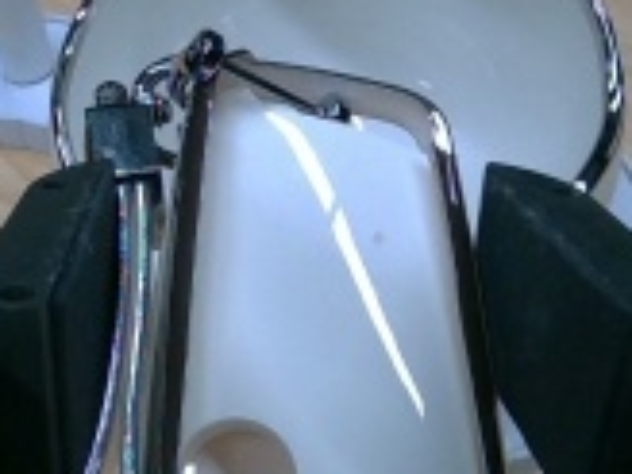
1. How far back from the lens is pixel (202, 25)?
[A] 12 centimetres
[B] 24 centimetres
B
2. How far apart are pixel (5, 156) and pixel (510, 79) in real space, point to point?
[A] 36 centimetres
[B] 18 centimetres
B
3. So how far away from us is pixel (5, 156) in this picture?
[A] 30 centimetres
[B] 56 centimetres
A
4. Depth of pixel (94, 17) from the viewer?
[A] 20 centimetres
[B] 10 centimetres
A
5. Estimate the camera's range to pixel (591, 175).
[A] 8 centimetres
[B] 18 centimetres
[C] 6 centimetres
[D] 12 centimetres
B
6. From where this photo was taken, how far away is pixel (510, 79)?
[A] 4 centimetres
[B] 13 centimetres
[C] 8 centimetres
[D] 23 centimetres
D
